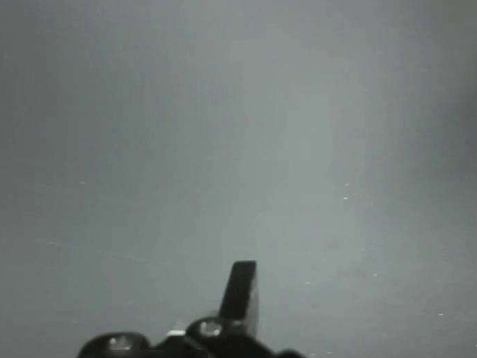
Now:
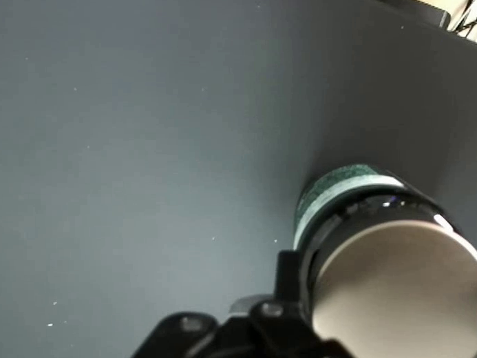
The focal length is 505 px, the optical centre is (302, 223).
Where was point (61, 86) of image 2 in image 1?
[338, 51]
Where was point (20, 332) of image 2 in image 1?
[329, 206]
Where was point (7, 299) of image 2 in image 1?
[320, 188]
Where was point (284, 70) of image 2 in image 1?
out of view
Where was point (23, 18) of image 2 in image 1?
[311, 15]
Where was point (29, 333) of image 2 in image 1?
[334, 206]
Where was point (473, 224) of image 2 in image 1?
out of view
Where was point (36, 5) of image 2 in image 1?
[319, 4]
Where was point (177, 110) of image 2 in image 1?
[411, 47]
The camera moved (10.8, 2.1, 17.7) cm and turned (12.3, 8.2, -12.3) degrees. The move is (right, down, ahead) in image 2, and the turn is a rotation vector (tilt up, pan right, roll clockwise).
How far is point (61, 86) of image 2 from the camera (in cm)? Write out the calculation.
Match in image 1: (338, 51)
Lens distortion: small
Corrected for the turn = (338, 51) rotated by (-12.3, -8.2, 12.3) degrees = (289, 169)
Disparity in x = 289 - 61 = 228 px
Pixels from centre = 289 - 302 = -13 px
Depth = (focal length * move right - pixels from centre * move ahead) / disparity = (505 * 10.8 - (-13) * 17.7) / 228 = (5454 - (-230.1)) / 228 = 5684.1 / 228 = 24.9 cm
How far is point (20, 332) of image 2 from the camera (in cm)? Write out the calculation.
Match in image 1: (329, 206)
Lens distortion: small
Corrected for the turn = (329, 206) rotated by (-12.3, -8.2, 12.3) degrees = (248, 313)
Disparity in x = 248 - 20 = 228 px
Pixels from centre = 248 - 302 = -54 px
Depth = (focal length * move right - pixels from centre * move ahead) / disparity = (505 * 10.8 - (-54) * 17.7) / 228 = (5454 - (-955.8)) / 228 = 6409.8 / 228 = 28.1 cm
